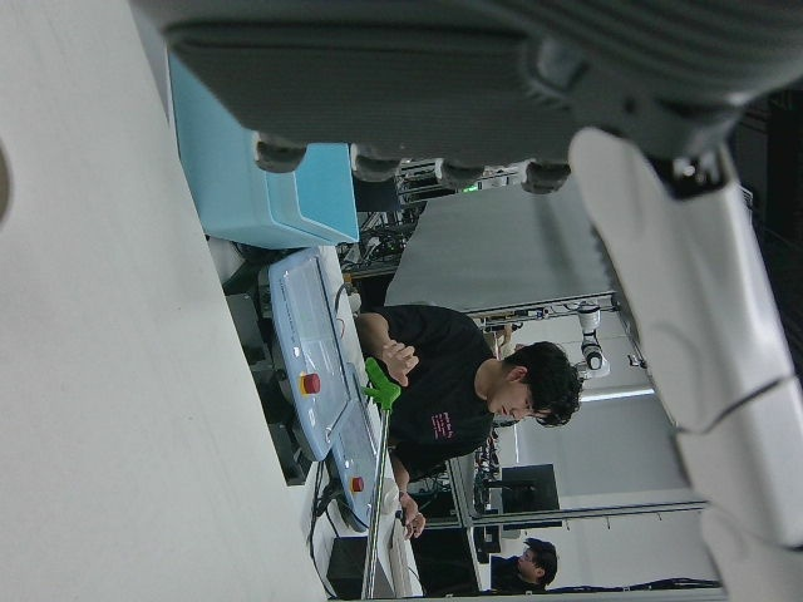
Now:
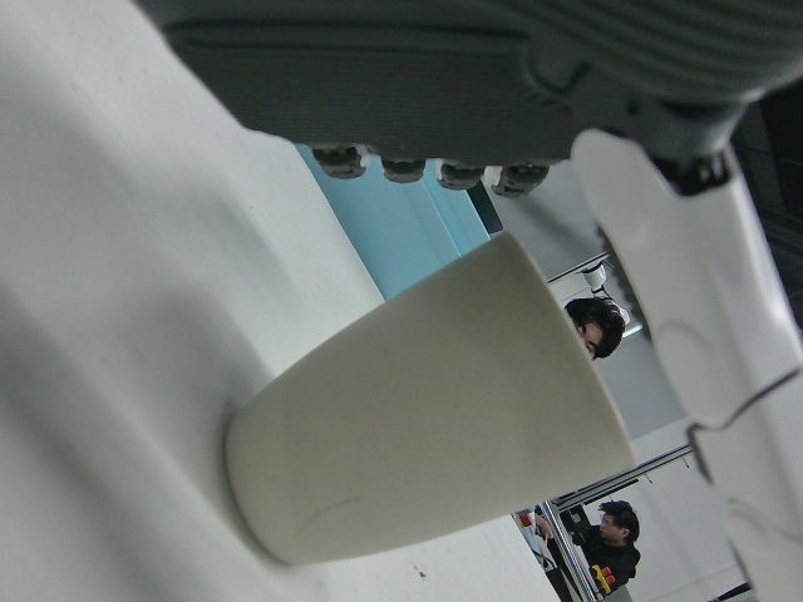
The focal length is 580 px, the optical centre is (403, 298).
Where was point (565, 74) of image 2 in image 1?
on the gripper
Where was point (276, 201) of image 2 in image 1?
[36, 70]
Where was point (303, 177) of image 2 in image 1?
[126, 75]
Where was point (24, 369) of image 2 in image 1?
out of view
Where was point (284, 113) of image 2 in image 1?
on the gripper
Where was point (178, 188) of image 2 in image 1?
out of view
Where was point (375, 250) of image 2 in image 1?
[203, 166]
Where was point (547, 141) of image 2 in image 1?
on the gripper
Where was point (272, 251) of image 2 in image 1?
out of view
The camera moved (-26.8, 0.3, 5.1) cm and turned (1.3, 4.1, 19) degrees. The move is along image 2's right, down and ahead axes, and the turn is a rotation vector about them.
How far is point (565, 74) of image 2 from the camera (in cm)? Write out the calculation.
Same point in image 1: it moves with the camera, so can't triangulate
Depth ≈ 7.4 cm
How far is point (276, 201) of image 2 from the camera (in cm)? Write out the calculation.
Same point in image 1: (36, 70)
Lens distortion: small
Without the rotation = (36, 70) rotated by (-1.3, -4.1, -19) degrees = (-78, 218)
Parallax in x = -78 − 276 = -354 px
Pixels from centre = -78 − 403 = -481 px
Depth = (focal length × move right − pixels from centre × move ahead) ÷ parallax = (580 × (-26.8) − (-481) × 5.1) ÷ (-354) = (-15544 − (-2453.1)) ÷ (-354) = -13090.9 ÷ (-354) = 37.0 cm
